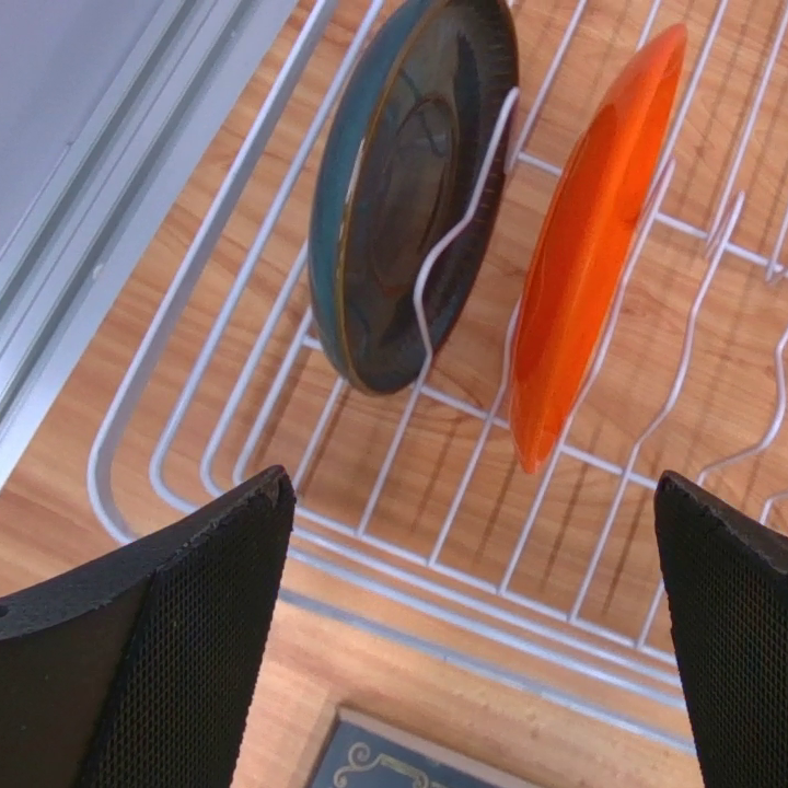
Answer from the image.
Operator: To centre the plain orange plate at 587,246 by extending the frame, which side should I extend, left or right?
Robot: right
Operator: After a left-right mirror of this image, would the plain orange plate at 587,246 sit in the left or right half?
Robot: left
